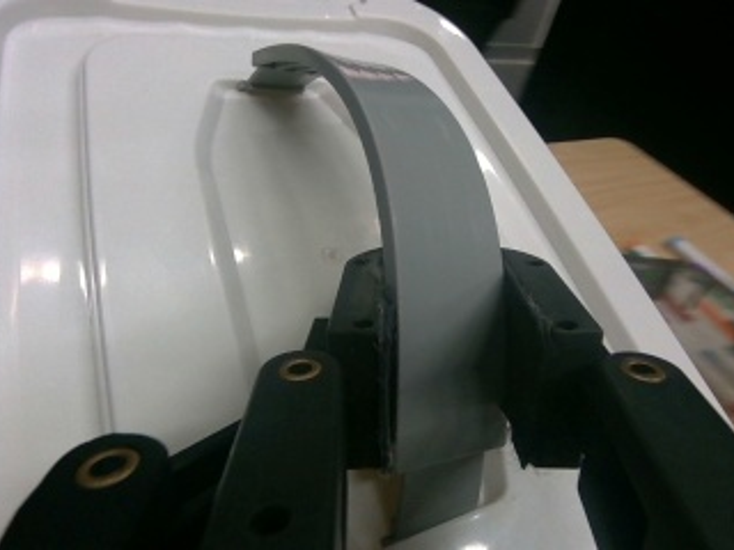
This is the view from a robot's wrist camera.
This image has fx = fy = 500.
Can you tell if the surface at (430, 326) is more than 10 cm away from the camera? No.
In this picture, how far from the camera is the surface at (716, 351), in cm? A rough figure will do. 42 cm.
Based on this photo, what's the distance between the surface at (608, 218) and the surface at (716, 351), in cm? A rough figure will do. 19 cm.
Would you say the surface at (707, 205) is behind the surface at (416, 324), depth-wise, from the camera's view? Yes.
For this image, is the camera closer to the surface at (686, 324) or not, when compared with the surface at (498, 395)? No.
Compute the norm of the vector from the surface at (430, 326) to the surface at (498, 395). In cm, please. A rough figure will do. 2 cm.
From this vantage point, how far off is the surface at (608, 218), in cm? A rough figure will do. 54 cm.
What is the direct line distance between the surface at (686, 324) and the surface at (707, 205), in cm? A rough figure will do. 27 cm.
